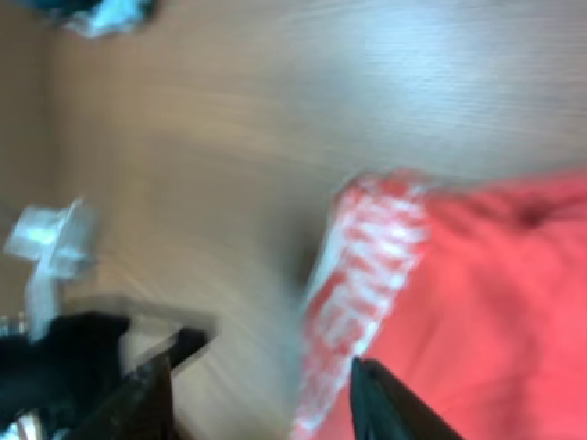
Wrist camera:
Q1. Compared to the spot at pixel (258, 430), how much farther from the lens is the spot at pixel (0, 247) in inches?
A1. 14.6 inches

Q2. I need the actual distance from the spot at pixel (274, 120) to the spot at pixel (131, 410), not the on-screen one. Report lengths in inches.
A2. 11.5 inches

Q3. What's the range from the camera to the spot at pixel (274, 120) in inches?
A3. 13.4 inches

